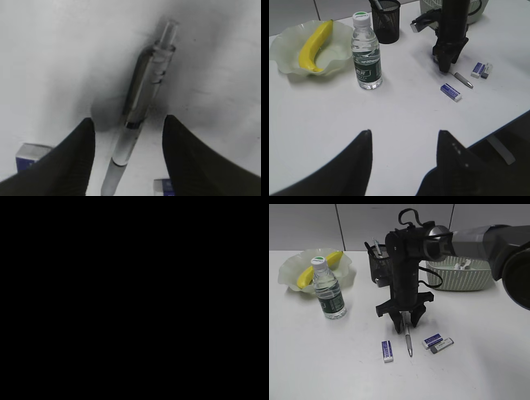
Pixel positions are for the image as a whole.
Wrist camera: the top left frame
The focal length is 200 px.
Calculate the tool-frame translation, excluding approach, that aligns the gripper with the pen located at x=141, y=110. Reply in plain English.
Relative to where the gripper currently aims, the pen located at x=141, y=110 lies 0.7 centimeters right and 1.3 centimeters up.
